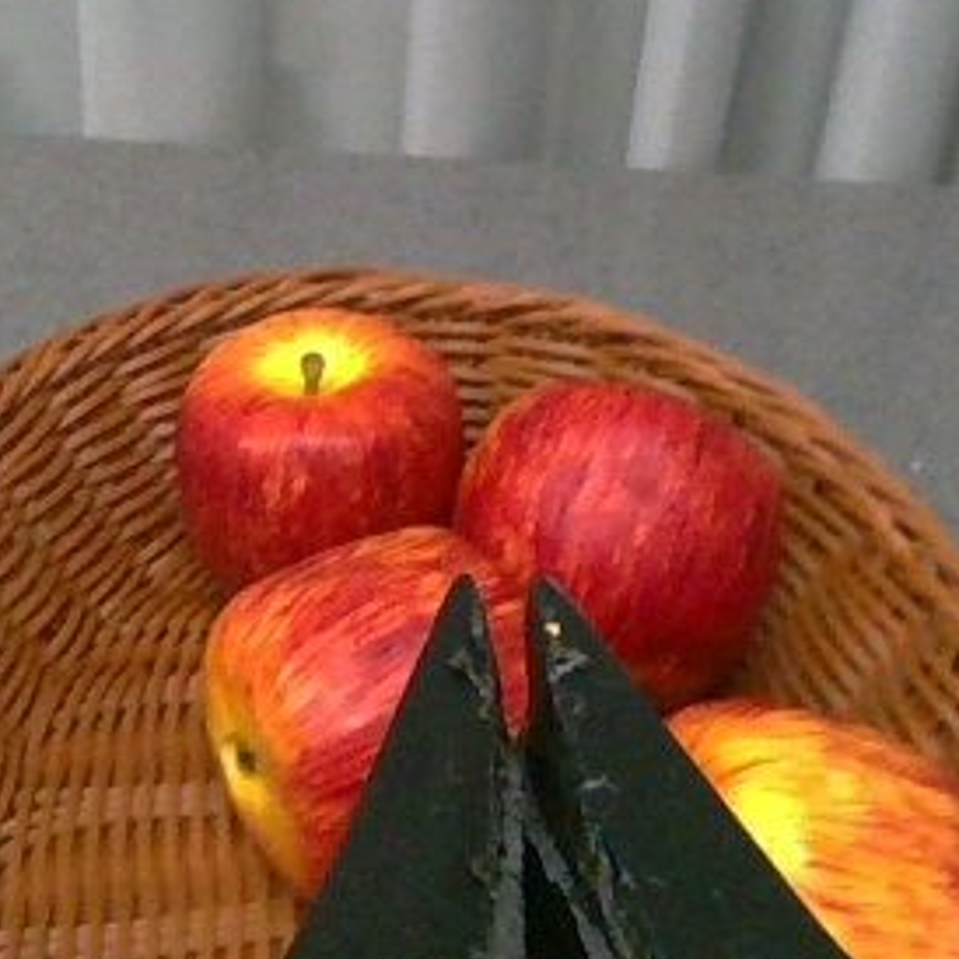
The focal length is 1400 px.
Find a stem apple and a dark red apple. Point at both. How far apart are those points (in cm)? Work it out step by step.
Stem apple: pixel (320, 439), depth ≈ 29.7 cm
Dark red apple: pixel (624, 519), depth ≈ 27.6 cm
Gap across the image ≈ 6.2 cm
Depth gap = 29.7 - 27.6 = 2.1 cm
Total distance = √(gap across the image² + depth gap²) = √(6.2² + 2.1²) = 6.5 cm
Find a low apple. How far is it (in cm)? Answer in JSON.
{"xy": [320, 705], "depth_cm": 24.2}
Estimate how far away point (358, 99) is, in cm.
62.2
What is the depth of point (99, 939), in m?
0.27
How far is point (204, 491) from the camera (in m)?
0.31
